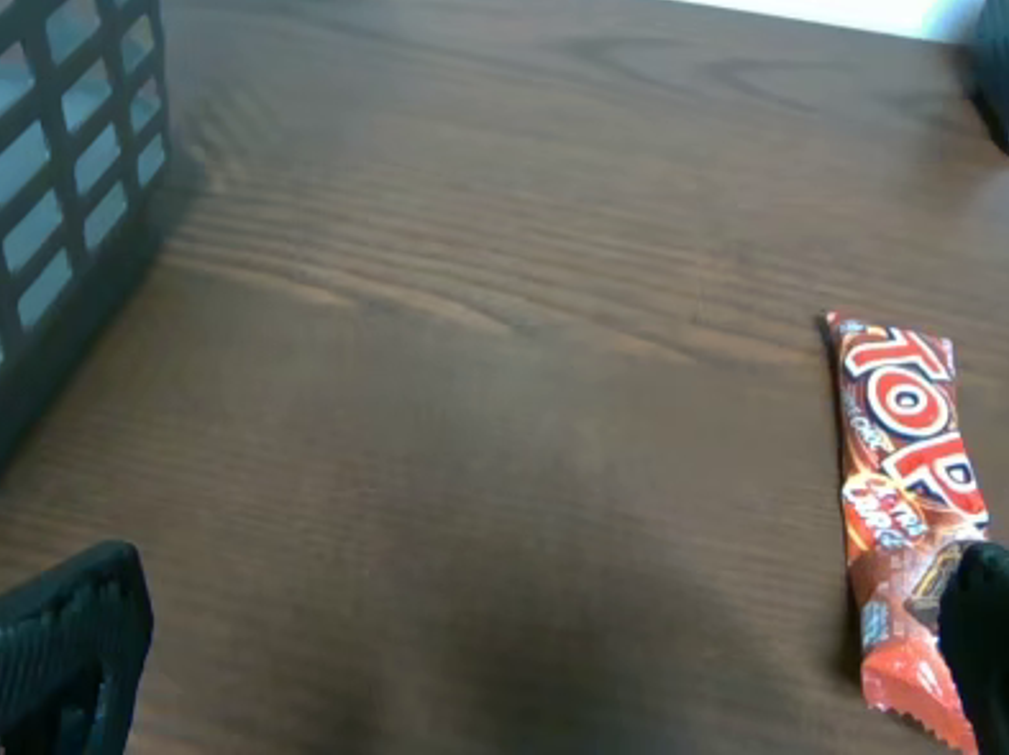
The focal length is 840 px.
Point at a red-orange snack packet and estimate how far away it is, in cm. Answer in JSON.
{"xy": [910, 500], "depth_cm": 26.9}
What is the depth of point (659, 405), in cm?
30.5
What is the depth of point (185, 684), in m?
0.217
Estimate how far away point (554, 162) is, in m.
0.413
